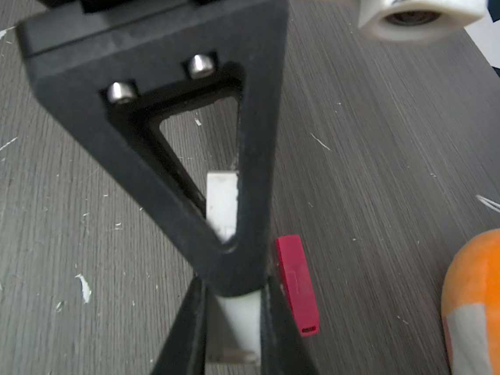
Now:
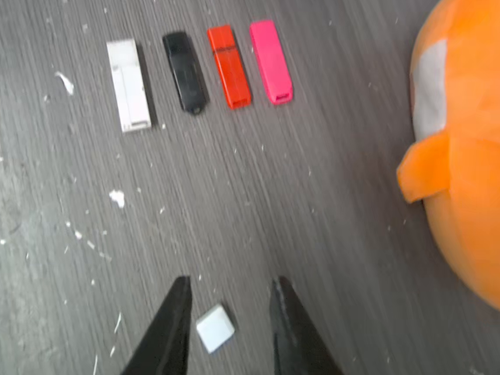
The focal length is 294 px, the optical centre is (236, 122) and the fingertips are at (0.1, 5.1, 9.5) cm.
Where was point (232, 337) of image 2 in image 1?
out of view
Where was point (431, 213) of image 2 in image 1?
out of view
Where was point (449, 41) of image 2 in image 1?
[486, 307]
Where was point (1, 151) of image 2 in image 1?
out of view
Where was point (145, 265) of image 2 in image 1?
out of view
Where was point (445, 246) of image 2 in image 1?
out of view
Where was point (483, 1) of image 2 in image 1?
out of view
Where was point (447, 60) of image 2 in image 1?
[489, 330]
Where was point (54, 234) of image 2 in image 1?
out of view
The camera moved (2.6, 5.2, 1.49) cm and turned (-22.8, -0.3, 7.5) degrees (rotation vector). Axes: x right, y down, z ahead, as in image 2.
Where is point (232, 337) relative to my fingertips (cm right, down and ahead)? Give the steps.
In image 1: out of view, so can't triangulate
Depth ≈ 17.8 cm
Right of the camera ≈ -0.2 cm
Down from the camera ≈ 12.1 cm
From the fingertips = (right, down, depth) - fingertips = (-0.2, 12.1, 17.8) - (0.1, 5.1, 9.5) = (-0.3, 7.0, 8.3) cm
Would the fingertips close on that exact spot? no
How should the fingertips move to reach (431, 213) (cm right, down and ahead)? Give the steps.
In image 1: out of view, so can't triangulate
Depth ≈ 19.7 cm
Right of the camera ≈ 13.1 cm
Down from the camera ≈ 5.7 cm
From the fingertips = (right, down, depth) - fingertips = (13.1, 5.7, 19.7) - (0.1, 5.1, 9.5) = (13.0, 0.6, 10.2) cm
Would the fingertips close on that exact spot? no
